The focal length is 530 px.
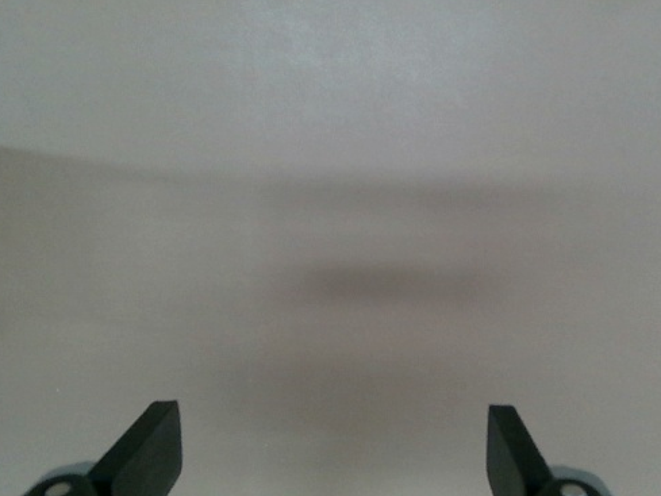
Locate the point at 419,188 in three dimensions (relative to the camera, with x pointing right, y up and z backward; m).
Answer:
(0.091, 0.061, -0.525)

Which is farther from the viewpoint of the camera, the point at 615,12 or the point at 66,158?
the point at 66,158

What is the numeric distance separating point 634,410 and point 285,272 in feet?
1.388

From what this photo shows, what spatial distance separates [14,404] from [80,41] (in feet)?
1.350

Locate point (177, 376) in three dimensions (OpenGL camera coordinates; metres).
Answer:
(-0.169, -0.143, -0.603)

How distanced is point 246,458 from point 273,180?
1.079 ft

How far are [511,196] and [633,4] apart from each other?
213 millimetres

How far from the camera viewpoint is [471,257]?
0.540m

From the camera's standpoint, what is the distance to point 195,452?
2.059ft

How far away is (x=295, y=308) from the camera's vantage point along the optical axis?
57.0cm

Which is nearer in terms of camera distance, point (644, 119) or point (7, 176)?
point (644, 119)

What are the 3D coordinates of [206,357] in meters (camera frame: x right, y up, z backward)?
(-0.136, -0.120, -0.594)

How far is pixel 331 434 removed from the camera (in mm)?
609

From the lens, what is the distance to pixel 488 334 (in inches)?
22.10

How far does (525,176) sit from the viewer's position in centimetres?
51.3

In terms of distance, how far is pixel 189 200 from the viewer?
547 mm

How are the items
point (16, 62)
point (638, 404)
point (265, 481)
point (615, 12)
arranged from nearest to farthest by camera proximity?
point (615, 12)
point (16, 62)
point (638, 404)
point (265, 481)

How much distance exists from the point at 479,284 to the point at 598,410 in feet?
0.683

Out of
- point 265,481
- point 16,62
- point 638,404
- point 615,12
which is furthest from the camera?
point 265,481

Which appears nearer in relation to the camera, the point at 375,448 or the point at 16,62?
the point at 16,62

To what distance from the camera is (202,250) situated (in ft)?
1.840

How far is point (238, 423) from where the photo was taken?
2.013ft

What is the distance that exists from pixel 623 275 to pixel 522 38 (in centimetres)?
26.8
